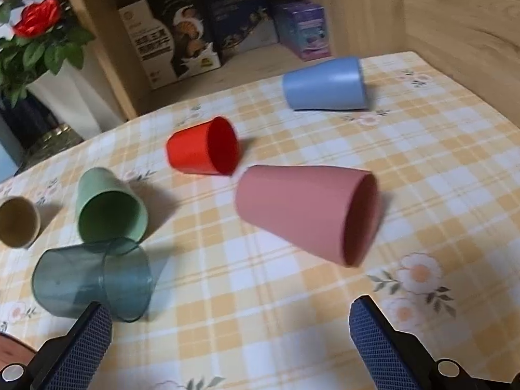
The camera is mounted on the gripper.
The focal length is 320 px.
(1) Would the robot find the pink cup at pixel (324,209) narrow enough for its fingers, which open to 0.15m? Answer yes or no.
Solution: Yes
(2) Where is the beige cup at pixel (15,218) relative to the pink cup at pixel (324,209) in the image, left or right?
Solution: left
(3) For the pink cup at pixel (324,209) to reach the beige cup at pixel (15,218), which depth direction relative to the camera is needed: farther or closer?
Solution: farther
